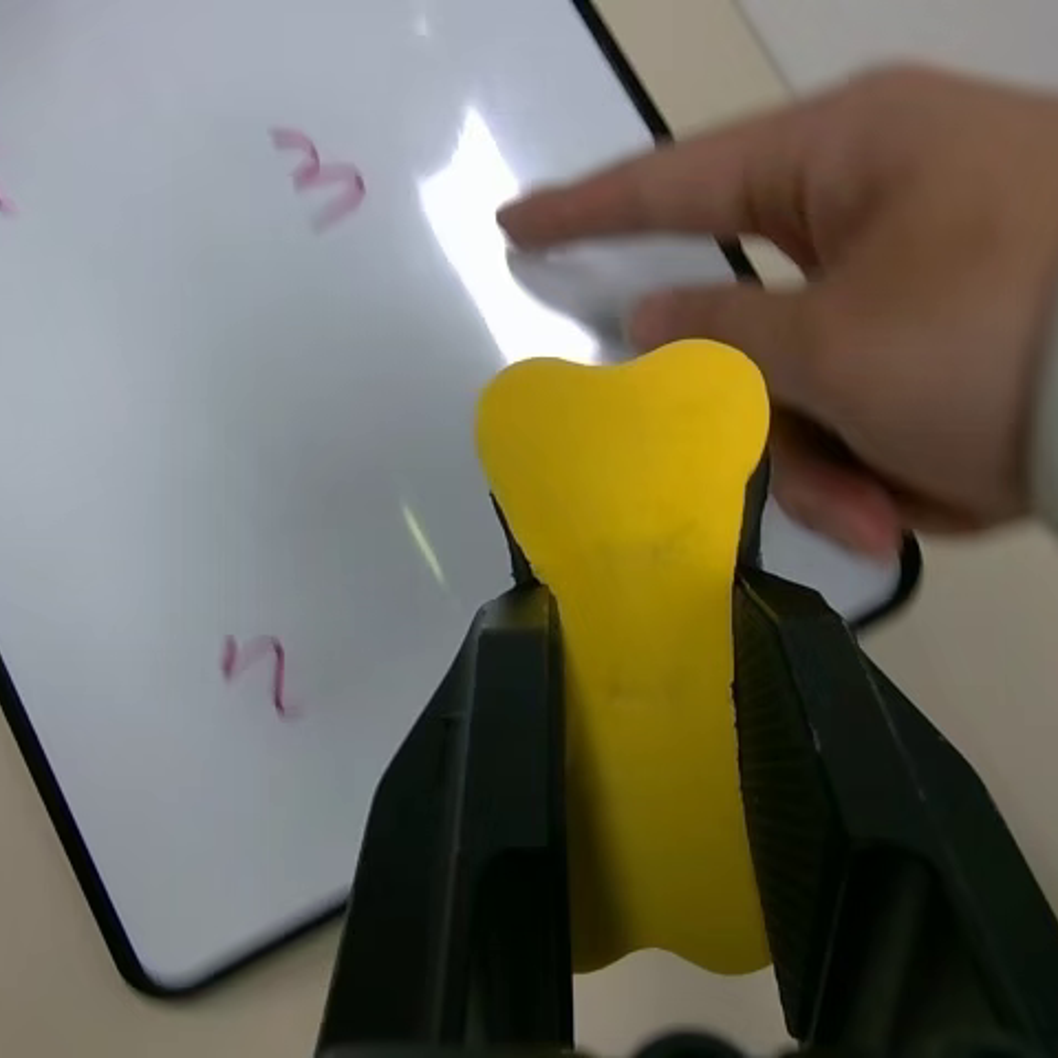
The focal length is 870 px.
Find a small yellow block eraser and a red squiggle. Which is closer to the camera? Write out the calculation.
Small yellow block eraser: pixel (618, 468), depth: about 9.6 cm
Red squiggle: pixel (236, 660), depth: about 20.4 cm
Compare the depths: 9.6 < 20.4
Answer: small yellow block eraser
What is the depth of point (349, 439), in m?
0.21
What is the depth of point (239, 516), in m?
0.21
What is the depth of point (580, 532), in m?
0.10
